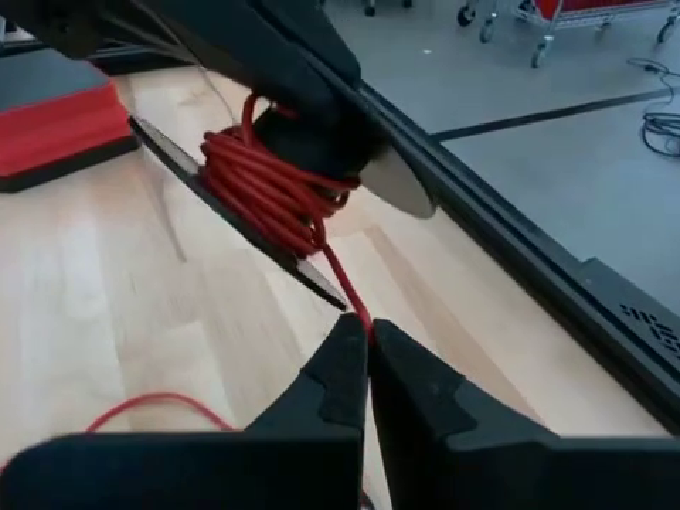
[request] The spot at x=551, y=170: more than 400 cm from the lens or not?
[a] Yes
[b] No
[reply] b
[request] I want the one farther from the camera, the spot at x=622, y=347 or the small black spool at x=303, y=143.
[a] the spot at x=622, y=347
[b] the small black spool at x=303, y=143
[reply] a
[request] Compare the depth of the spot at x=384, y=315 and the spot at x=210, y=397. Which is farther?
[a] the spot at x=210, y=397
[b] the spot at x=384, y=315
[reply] b
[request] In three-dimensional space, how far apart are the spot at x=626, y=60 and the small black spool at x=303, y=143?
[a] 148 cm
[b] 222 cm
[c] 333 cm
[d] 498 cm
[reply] c
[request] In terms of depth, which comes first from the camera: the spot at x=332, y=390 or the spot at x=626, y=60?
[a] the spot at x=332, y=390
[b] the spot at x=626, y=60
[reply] a
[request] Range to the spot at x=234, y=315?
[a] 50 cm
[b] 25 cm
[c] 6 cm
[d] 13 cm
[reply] b
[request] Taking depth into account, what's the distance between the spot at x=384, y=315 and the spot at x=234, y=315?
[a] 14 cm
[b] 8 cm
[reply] b
